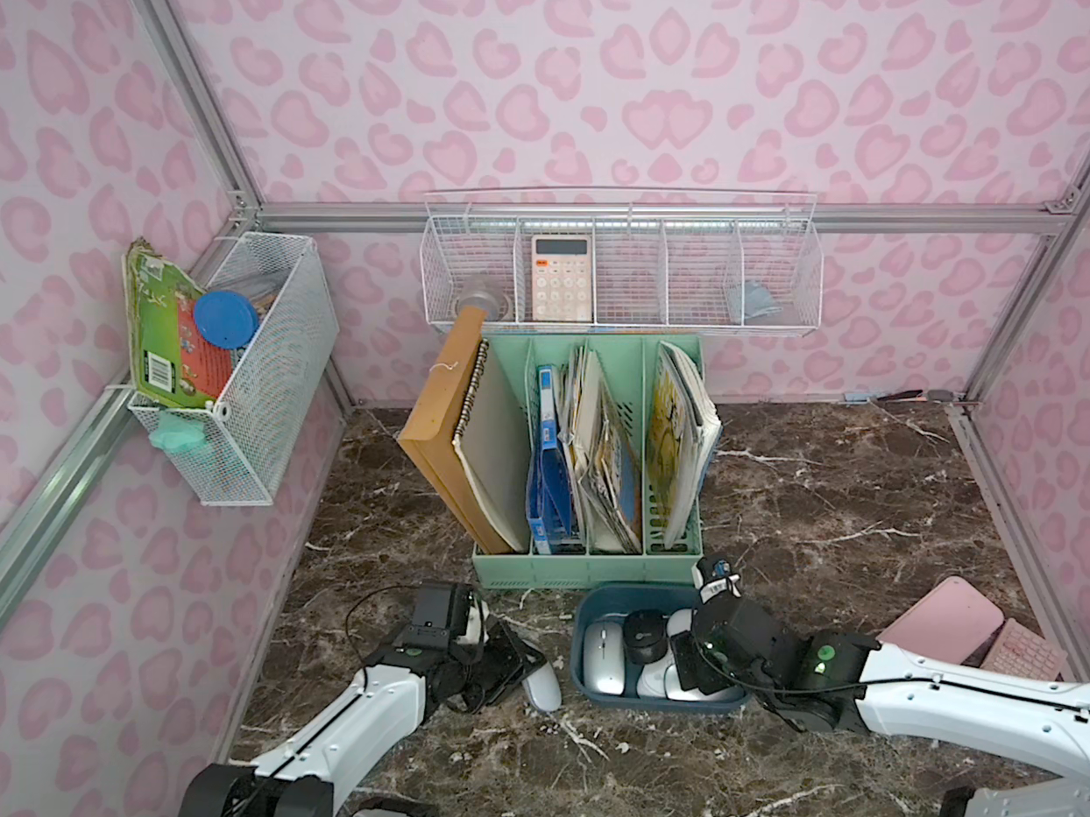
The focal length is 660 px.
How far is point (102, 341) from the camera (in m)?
0.698
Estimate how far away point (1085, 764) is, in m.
0.439
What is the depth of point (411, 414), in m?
0.759
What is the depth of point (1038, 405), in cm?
109.0
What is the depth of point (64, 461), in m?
0.640
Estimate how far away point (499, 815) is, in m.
0.794
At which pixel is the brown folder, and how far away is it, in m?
(427, 437), 0.737 m
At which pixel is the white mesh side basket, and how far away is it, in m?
(243, 460), 0.757 m
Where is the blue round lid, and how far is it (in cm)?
(229, 321), 76.0 cm
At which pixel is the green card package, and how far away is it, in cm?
(169, 357), 70.7 cm
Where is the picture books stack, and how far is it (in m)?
(592, 417), 0.899 m
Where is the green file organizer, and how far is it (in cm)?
(618, 473), 93.7 cm
